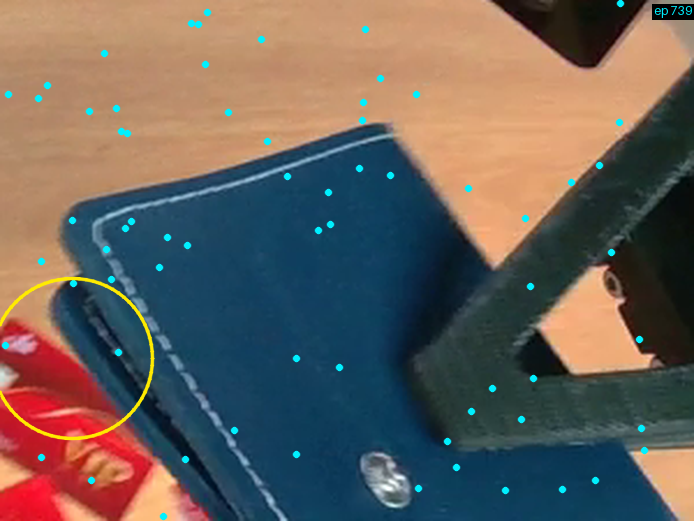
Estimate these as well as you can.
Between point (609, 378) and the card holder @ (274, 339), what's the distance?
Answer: The estimated distance from the card holder @ (274, 339) to point (609, 378) is 2.0 in.
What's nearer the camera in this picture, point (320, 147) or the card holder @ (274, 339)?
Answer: Looking at point (320, 147) and the card holder @ (274, 339), the camera sits closer to the card holder @ (274, 339).
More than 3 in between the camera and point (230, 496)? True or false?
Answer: True.
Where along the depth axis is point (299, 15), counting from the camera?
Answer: Looking through the camera, point (299, 15) is about 21.6 in away.
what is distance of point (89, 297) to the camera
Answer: Point (89, 297) has a depth from the camera of 4.7 in.
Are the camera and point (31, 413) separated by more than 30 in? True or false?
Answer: False.
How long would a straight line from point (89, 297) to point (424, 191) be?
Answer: The estimated distance from point (424, 191) to point (89, 297) is 2.6 in.
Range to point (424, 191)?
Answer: The image puts point (424, 191) at a depth of 6.4 in.
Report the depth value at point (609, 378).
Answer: The estimated depth of point (609, 378) from the camera is 5.3 in.
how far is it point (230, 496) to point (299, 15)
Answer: The actual distance between point (230, 496) and point (299, 15) is close to 18.4 in.
